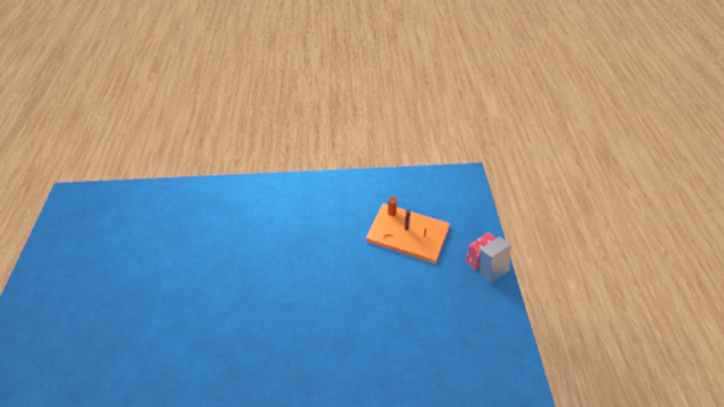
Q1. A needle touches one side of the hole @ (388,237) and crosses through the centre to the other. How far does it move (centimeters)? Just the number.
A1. 2

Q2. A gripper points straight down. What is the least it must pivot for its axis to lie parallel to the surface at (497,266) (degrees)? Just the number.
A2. 13

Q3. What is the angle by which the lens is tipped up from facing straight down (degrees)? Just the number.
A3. 40

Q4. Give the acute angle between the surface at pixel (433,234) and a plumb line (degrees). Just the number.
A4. 90

